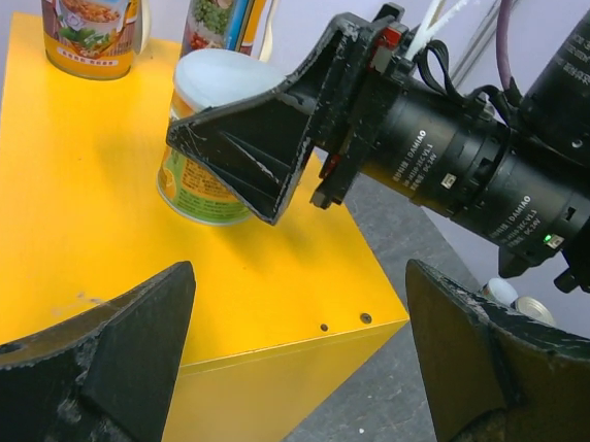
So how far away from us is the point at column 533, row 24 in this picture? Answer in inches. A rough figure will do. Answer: Its depth is about 32 in.
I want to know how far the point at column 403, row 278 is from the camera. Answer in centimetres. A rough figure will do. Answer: Depth: 82 cm.
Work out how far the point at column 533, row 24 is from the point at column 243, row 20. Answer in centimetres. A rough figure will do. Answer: Close to 74 cm.
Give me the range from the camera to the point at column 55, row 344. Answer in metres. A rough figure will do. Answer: 0.08 m from the camera.
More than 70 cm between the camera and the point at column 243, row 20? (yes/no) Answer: No.
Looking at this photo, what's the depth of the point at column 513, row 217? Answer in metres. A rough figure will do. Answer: Its depth is about 0.18 m.
